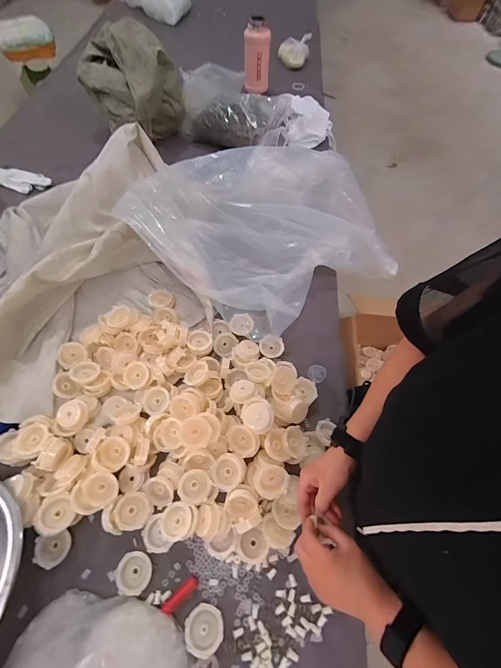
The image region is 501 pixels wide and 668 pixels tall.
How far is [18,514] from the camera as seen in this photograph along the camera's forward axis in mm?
443

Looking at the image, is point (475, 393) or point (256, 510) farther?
point (256, 510)

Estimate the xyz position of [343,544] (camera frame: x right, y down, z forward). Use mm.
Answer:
(119, 270, 364)

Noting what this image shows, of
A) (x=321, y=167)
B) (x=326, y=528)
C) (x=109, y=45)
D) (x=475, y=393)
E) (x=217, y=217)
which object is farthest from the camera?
(x=109, y=45)

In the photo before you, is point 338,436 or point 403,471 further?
point 338,436

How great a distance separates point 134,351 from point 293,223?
1.573ft

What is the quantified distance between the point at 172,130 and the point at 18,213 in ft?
1.961

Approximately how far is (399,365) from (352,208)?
0.617 m

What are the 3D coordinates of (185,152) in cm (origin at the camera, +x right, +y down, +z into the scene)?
(-24.3, -67.5, 105.9)

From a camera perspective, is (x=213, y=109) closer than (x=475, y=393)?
No

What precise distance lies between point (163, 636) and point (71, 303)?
657 millimetres

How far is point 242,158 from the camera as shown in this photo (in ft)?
2.397

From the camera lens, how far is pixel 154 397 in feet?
1.863

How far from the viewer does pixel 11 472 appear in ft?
1.686

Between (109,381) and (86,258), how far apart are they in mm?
272

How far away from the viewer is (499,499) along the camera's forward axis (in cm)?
30.6

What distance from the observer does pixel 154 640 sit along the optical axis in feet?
1.305

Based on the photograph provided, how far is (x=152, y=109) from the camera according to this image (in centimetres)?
91.8

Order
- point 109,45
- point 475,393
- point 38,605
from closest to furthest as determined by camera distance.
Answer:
point 475,393
point 38,605
point 109,45

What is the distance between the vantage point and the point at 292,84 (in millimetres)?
1310

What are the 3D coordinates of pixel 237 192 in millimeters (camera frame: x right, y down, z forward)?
(-32, -358, 720)

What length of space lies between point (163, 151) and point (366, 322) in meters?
1.100

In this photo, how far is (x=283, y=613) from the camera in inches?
17.42
